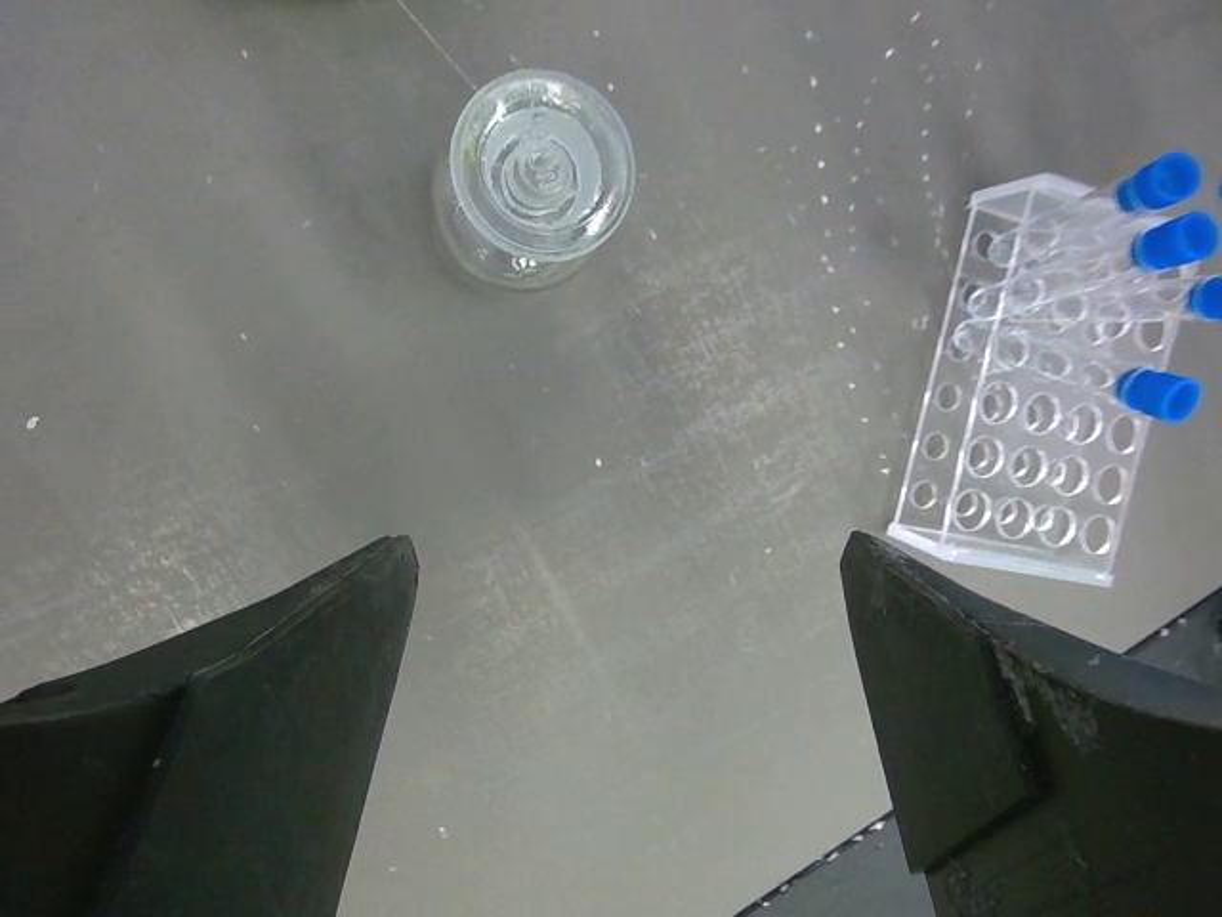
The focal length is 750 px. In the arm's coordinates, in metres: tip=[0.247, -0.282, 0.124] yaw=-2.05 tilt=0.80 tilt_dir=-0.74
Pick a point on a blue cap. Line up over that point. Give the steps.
Blue cap: pixel (1165, 396)
Spot straight below the gripper: (547, 485)
Offset right in the image ~ 0.153 m
Offset up in the image ~ 0.030 m
Image right, in the arm's axes = (cos(yaw), sin(yaw)) = (cos(-2.05), sin(-2.05)) = (-0.461, -0.887)
Image up, in the arm's axes = (-sin(yaw), cos(yaw)) = (0.887, -0.461)
Move = offset right * image right + offset up * image up = 0.153 * (-0.461, -0.887) + 0.030 * (0.887, -0.461) = (-0.044, -0.150) m
New position = tip + move = (0.247, -0.282) + (-0.044, -0.150) = (0.203, -0.432) m
Distance to move = sqrt((-0.044)**2 + (-0.150)**2) = 0.156 m
Already lined up (within 0.02 m)? 0.156 >= 0.02, so no
